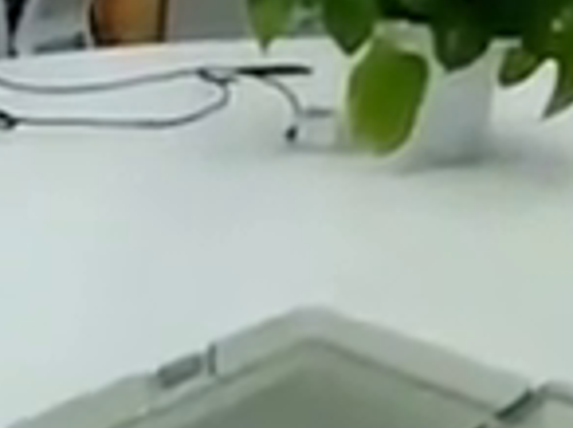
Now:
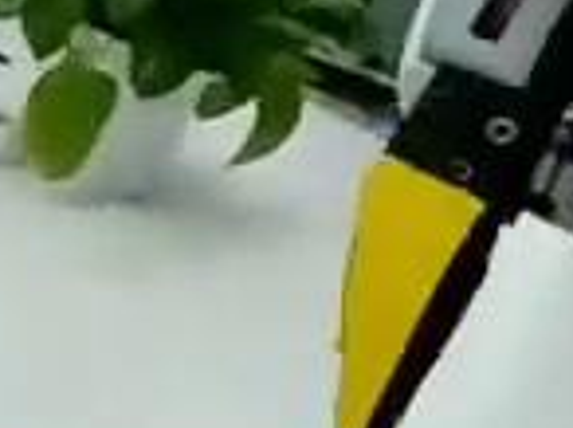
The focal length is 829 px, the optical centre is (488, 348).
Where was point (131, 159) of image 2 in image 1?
[451, 127]
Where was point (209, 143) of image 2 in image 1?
[519, 104]
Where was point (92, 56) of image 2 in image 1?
[397, 42]
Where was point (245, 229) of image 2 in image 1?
out of view
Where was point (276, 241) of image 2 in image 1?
out of view
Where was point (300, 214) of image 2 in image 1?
out of view
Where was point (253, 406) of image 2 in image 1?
out of view
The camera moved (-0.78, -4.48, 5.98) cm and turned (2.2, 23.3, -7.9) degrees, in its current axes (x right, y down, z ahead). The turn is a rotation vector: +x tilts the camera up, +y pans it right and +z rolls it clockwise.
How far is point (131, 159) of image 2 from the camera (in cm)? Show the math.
Same point in image 1: (451, 127)
Lens distortion: too large to triangulate
Estimated depth ≈ 60.8 cm
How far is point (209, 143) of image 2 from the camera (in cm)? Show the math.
Same point in image 1: (519, 104)
Lens distortion: too large to triangulate
Estimated depth ≈ 97.3 cm
